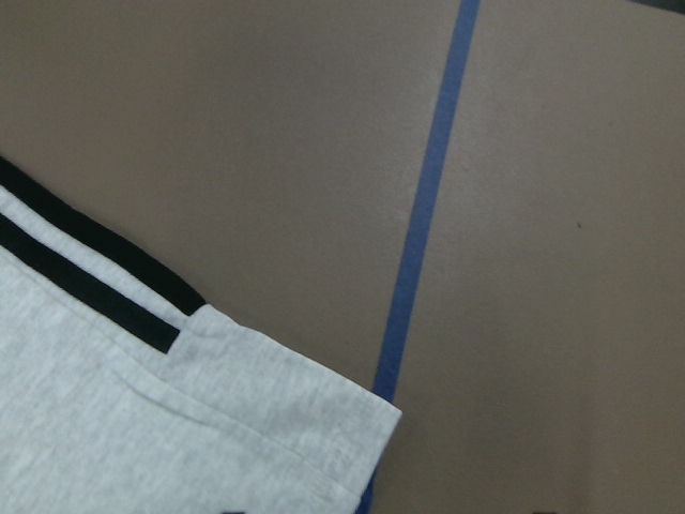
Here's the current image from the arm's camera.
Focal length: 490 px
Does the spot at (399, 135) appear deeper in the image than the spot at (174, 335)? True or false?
true

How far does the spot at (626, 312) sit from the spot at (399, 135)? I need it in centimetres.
13.7 cm

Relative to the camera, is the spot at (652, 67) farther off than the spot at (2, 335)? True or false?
true

